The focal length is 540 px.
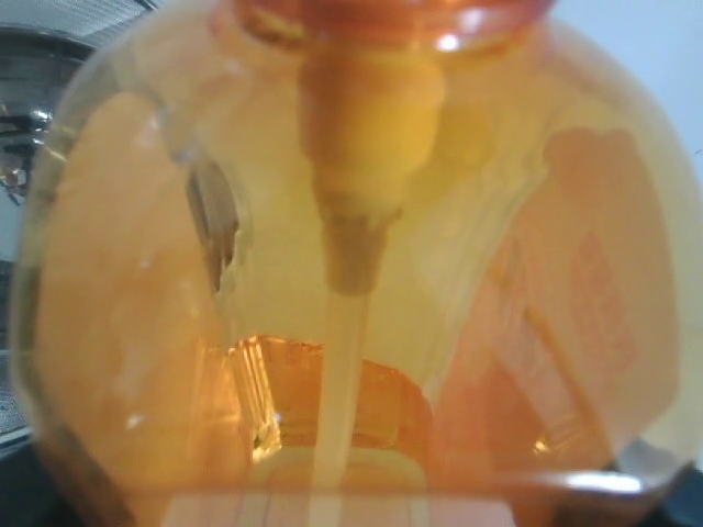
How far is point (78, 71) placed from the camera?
24.0cm

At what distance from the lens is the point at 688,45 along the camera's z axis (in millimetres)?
304

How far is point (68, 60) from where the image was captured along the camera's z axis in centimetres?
23.5

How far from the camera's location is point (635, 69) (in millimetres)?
329
